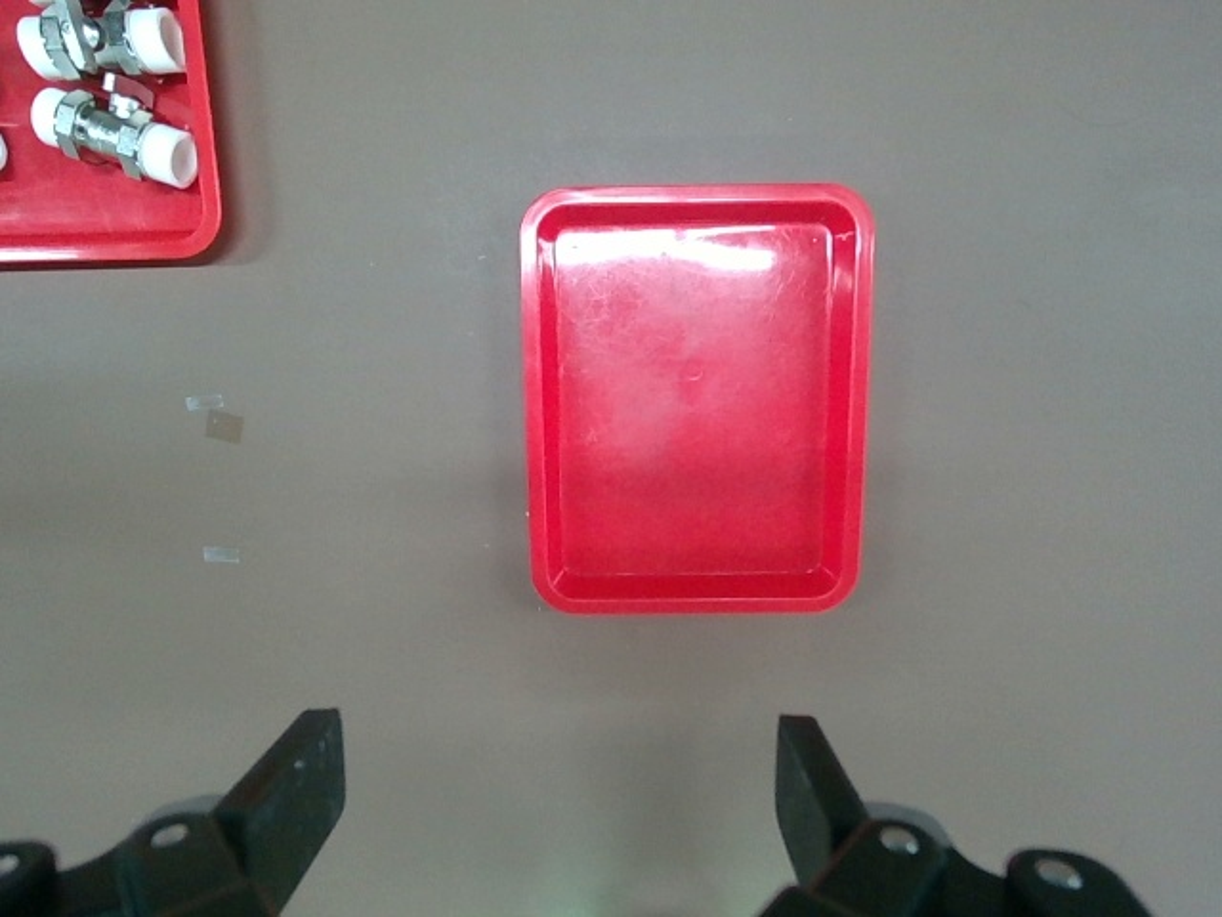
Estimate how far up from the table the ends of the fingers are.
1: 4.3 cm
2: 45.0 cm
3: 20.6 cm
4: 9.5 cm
2
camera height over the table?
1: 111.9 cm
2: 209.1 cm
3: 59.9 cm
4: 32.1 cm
3
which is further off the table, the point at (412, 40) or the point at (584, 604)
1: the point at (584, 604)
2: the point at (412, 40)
1
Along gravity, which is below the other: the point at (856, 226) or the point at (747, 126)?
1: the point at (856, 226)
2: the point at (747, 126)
2
